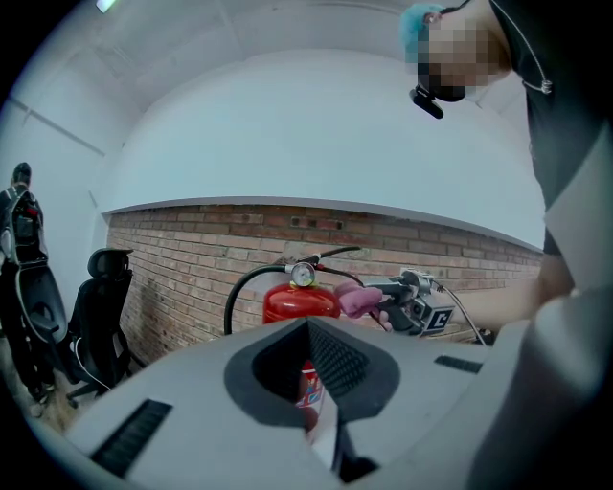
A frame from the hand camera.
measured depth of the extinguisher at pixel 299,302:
0.196 m
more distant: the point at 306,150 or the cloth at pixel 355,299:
The point at 306,150
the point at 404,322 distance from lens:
0.216 m
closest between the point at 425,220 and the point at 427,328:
The point at 427,328
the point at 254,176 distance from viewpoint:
0.527 m
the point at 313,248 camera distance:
0.624 m
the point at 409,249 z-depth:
0.582 m
